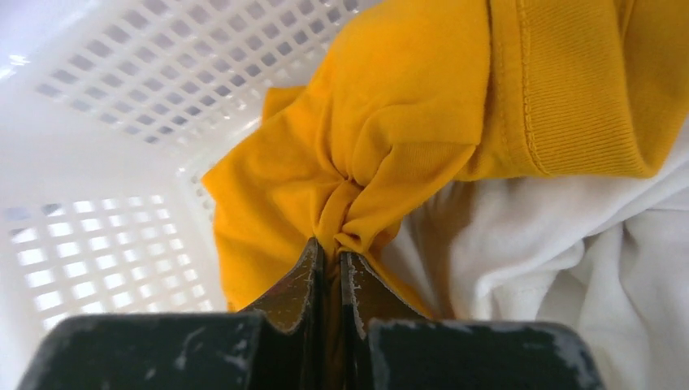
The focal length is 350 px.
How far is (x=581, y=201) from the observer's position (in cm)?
12.3

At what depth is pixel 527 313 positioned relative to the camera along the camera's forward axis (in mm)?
138

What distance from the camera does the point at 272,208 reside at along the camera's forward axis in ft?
0.526

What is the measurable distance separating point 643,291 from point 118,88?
24.2cm

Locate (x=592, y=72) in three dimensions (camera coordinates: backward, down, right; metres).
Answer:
(-0.101, -0.036, 0.072)

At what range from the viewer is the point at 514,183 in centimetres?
13.6

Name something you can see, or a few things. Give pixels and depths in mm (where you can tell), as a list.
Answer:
- white t-shirt (586, 259): 144 mm
- orange t-shirt (390, 122): 117 mm
- white mesh basket (105, 89)

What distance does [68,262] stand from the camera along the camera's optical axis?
0.159 meters

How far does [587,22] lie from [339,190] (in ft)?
0.312

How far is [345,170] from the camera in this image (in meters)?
0.142

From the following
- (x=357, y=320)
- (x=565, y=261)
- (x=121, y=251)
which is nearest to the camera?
(x=357, y=320)

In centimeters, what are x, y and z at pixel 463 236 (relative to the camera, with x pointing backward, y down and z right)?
(-14.3, 1.6, 4.8)

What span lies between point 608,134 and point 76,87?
20.6 centimetres

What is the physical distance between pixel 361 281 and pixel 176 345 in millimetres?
68

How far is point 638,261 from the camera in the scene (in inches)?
5.31

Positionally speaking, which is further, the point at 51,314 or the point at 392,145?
the point at 51,314

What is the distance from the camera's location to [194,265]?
211 mm

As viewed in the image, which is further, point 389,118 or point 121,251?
point 121,251
